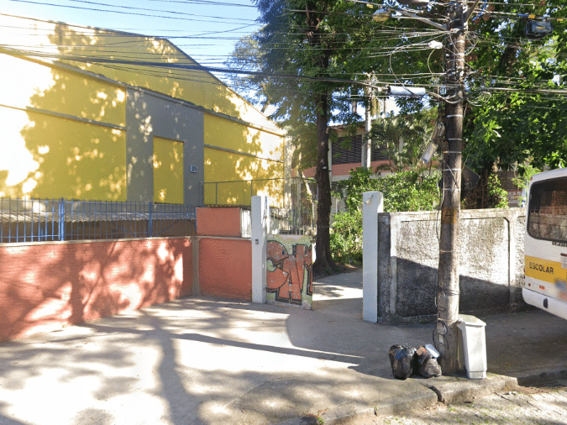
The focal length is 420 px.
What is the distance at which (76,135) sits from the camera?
37.7ft

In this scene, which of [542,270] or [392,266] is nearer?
[542,270]

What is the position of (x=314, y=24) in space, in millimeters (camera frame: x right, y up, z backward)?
(988, 5867, -13057)

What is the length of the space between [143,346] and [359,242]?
10.6m

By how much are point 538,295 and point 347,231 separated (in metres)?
9.78

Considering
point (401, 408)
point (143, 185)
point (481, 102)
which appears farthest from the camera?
point (143, 185)

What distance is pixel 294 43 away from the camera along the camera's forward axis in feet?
43.0

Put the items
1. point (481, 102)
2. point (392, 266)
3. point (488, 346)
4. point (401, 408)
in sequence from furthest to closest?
point (481, 102)
point (392, 266)
point (488, 346)
point (401, 408)

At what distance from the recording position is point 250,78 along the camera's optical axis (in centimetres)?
1592

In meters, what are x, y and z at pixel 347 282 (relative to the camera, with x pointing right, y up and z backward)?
(1.89, -2.07, -12.23)

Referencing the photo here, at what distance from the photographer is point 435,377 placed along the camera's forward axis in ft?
17.4

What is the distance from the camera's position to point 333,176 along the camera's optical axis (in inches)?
1130

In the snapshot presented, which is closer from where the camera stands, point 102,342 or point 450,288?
point 450,288

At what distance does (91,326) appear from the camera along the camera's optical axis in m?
8.32

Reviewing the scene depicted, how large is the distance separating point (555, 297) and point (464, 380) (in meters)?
2.20

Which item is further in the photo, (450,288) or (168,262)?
(168,262)

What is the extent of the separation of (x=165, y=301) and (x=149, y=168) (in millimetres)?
4925

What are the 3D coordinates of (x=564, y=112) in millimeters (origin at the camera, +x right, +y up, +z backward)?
(6016, 2135, -8593)

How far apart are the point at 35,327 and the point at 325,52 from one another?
10.7m

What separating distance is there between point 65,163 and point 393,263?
28.6ft

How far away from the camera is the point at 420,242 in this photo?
8.05m

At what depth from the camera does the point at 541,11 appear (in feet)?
30.8

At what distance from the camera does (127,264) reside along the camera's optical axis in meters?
9.42
